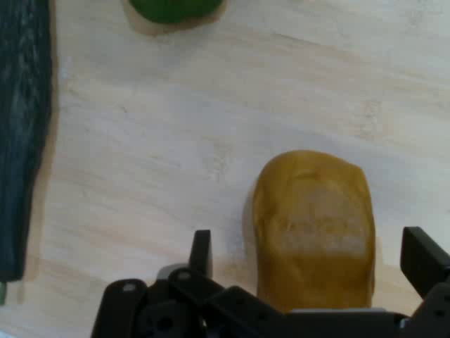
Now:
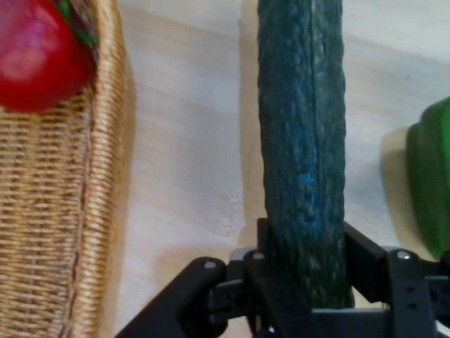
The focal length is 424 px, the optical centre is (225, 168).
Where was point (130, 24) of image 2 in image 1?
out of view
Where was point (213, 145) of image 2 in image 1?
out of view
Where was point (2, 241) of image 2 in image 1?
out of view
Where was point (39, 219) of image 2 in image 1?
out of view
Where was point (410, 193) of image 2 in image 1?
out of view
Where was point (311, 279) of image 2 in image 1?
out of view
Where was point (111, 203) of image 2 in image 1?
out of view
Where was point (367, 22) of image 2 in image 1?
out of view
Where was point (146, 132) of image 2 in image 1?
out of view
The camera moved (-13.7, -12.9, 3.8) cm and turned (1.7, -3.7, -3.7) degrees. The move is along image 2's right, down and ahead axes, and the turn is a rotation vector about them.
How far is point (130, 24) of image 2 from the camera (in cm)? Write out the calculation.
In image 1: out of view, so can't triangulate
Estimated depth ≈ 29.7 cm
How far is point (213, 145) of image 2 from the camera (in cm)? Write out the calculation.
In image 1: out of view, so can't triangulate
Estimated depth ≈ 26.8 cm
